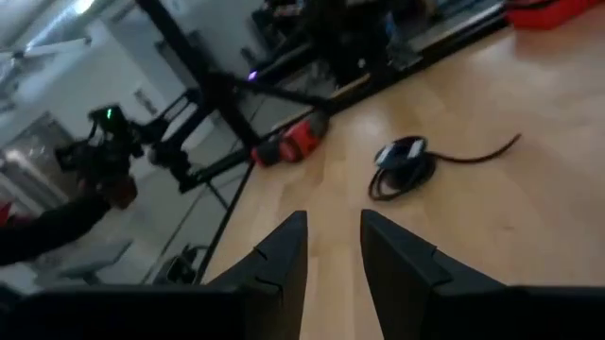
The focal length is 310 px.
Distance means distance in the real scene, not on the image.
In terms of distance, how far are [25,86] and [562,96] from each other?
5820 mm

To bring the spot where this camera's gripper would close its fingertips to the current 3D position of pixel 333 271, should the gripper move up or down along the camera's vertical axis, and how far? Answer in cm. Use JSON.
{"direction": "down", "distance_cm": 8.8}

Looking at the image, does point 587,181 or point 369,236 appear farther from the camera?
point 587,181

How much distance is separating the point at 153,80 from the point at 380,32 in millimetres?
5324

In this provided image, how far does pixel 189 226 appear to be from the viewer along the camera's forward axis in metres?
2.789

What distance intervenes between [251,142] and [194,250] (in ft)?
1.205

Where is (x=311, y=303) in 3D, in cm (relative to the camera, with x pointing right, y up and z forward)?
(0.6, -13.2, 30.6)

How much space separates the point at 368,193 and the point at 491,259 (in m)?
0.180

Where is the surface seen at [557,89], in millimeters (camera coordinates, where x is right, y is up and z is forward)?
(304, 99, 366)

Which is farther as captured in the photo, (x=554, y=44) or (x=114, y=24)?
(x=114, y=24)

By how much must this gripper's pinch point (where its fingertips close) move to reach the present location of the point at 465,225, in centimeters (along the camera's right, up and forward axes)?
(13.8, -3.1, 17.3)

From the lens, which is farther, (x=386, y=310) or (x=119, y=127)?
(x=119, y=127)

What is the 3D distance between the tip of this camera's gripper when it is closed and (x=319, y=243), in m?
0.275

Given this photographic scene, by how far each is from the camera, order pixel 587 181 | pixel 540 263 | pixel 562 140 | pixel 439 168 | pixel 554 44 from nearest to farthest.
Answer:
1. pixel 540 263
2. pixel 587 181
3. pixel 562 140
4. pixel 439 168
5. pixel 554 44

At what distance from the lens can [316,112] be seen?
675mm

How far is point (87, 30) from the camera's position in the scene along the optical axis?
451.4 centimetres

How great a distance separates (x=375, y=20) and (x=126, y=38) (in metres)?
5.414

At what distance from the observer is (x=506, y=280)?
0.224 metres

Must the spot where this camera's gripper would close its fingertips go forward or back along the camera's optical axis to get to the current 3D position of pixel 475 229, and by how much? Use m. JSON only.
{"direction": "forward", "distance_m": 0.163}

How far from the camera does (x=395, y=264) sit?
0.073 metres

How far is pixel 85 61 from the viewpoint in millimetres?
4549

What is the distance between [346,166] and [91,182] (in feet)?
1.792

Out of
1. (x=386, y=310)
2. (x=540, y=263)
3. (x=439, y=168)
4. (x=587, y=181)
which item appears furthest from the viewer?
(x=439, y=168)

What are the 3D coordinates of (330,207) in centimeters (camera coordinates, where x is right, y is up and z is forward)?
(3.5, -5.0, 42.6)

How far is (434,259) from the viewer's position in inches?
2.72

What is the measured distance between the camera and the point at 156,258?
258.2 cm

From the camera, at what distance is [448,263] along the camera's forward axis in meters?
0.067
